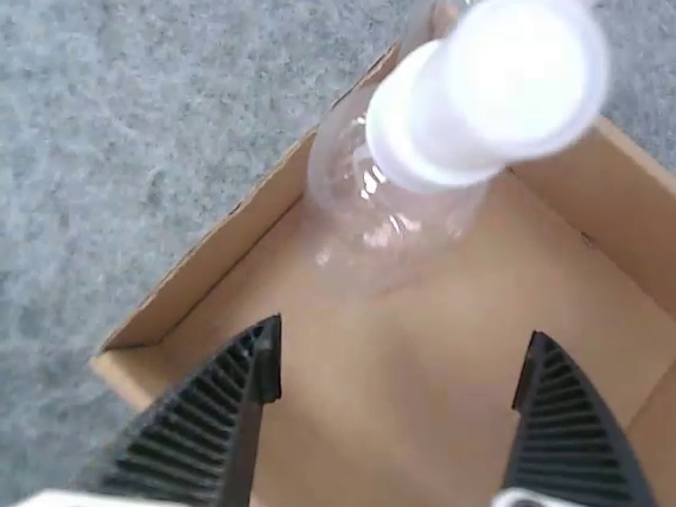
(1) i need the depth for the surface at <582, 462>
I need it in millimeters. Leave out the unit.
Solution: 80
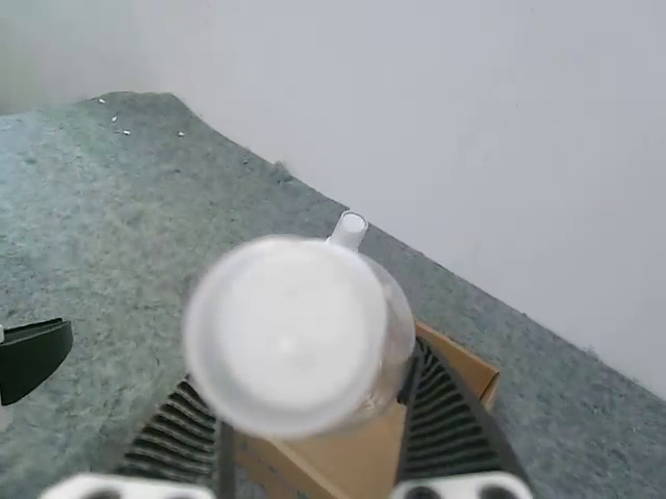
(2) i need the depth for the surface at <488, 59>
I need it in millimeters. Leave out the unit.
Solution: 407
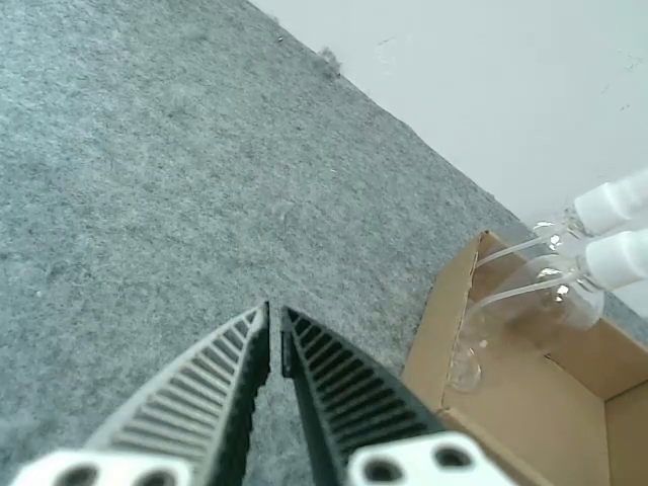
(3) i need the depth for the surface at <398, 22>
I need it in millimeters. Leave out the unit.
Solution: 466
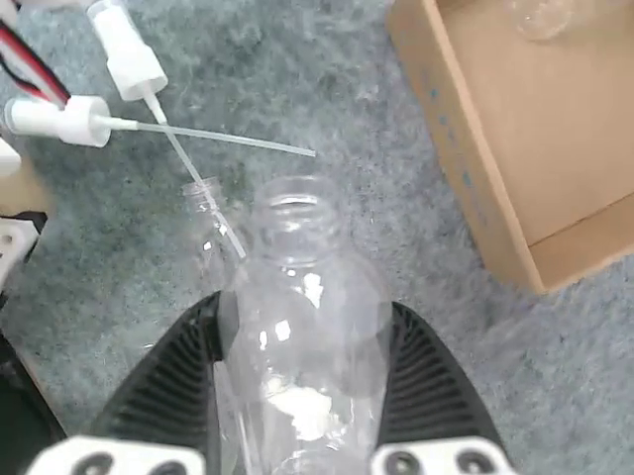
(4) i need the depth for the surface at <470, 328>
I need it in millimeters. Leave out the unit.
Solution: 273
